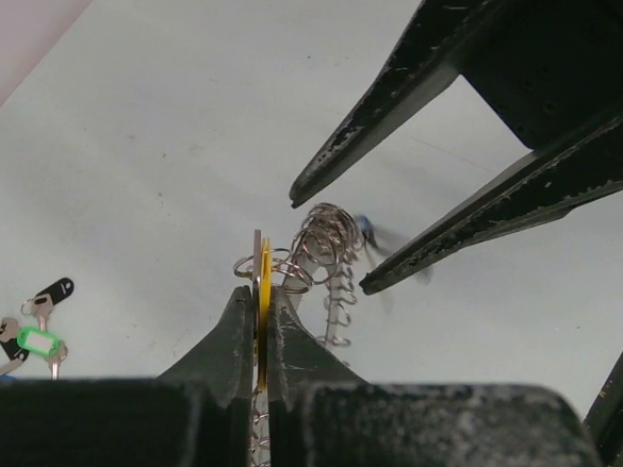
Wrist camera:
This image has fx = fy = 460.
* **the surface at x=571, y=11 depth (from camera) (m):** 0.128
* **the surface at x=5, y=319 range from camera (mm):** 447
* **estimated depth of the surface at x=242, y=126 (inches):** 19.4
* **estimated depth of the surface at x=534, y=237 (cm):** 41.9
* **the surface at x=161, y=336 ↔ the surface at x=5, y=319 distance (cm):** 17.6
